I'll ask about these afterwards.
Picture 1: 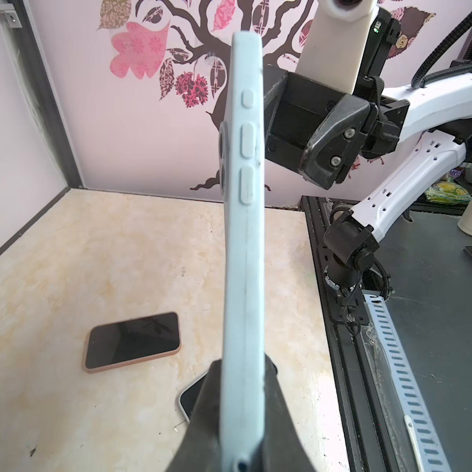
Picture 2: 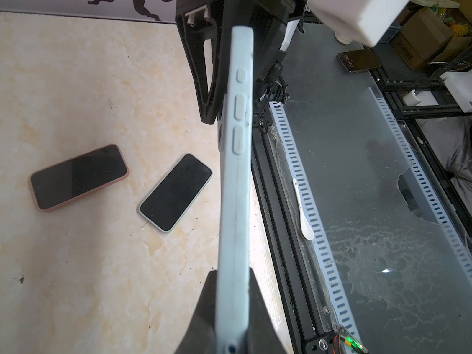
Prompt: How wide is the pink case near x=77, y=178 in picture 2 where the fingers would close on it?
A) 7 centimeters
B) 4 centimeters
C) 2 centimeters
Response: A

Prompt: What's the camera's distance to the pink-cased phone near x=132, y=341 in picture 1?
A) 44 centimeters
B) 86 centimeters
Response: A

